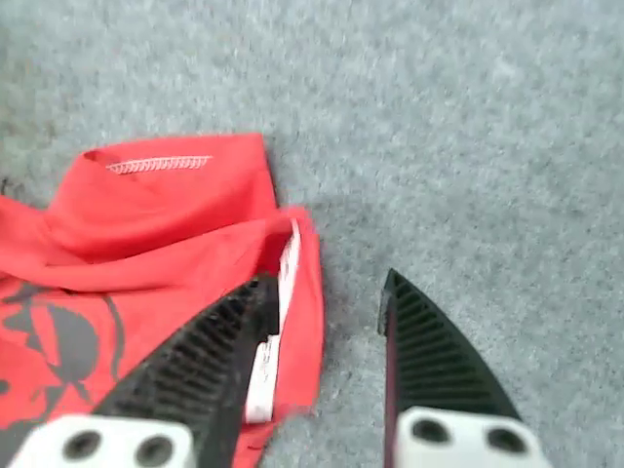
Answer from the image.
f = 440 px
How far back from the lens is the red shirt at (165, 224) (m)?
0.229
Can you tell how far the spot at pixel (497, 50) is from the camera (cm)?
23.7
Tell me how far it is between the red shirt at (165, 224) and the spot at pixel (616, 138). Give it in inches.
9.6
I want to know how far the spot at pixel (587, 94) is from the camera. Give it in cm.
23.8
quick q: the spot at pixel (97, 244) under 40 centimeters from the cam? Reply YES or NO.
YES
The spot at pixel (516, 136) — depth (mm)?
240
